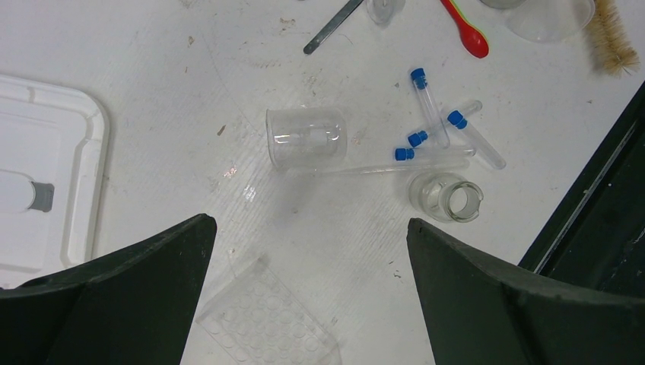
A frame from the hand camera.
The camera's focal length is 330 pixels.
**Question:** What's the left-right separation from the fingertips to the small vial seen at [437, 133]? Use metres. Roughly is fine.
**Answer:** 0.12 metres to the right.

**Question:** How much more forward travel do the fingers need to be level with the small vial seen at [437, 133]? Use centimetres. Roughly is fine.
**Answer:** Close to 18 centimetres.

